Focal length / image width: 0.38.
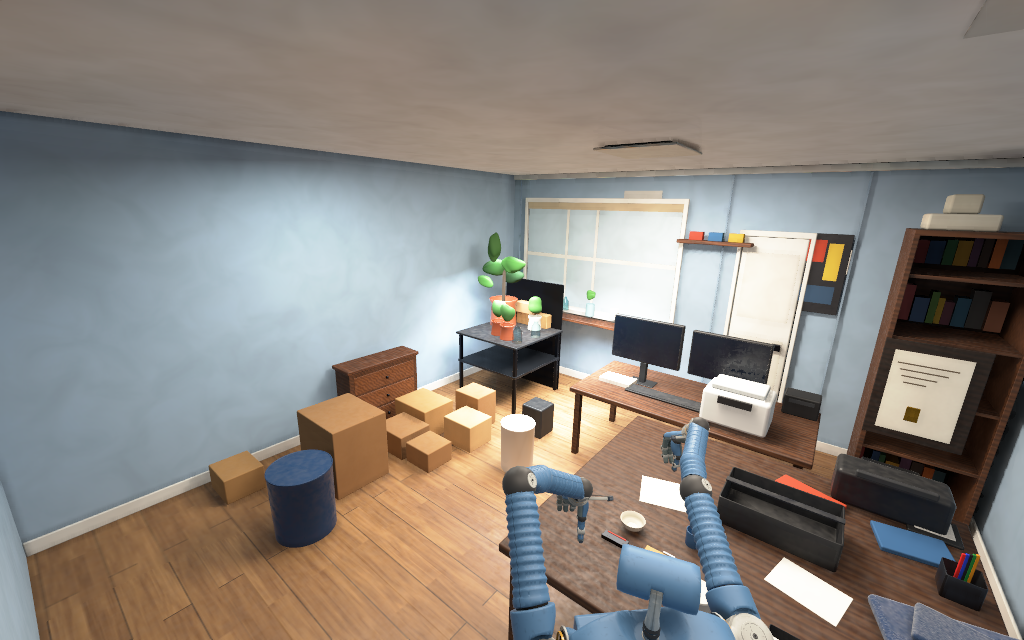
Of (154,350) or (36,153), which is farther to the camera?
(154,350)

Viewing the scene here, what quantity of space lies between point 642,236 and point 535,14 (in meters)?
4.321

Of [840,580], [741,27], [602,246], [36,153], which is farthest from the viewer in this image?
[602,246]

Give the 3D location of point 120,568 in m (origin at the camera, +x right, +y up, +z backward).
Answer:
(-2.601, -1.651, -2.765)

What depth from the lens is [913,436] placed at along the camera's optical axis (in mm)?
3253

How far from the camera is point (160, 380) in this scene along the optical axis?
3.256 m

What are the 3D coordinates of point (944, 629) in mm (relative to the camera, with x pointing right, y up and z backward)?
(1696, -1214, -1632)

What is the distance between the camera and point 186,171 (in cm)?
314.9

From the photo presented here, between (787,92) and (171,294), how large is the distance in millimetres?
4099

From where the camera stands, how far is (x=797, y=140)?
8.888ft

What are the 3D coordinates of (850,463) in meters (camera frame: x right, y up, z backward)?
(2.016, -0.855, -2.480)

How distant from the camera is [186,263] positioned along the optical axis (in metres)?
3.251

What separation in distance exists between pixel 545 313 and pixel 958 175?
13.183ft

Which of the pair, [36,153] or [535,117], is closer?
[535,117]

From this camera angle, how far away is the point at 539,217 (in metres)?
5.955

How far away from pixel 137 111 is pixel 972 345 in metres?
5.671

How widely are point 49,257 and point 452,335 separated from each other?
148.57 inches

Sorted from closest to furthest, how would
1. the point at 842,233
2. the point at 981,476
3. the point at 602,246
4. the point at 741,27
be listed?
the point at 741,27
the point at 981,476
the point at 842,233
the point at 602,246

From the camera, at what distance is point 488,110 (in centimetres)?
210.0

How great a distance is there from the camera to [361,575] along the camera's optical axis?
108.67 inches

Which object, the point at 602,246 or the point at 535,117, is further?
the point at 602,246

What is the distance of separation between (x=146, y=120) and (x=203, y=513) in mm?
2852

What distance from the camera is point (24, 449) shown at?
2.751 m
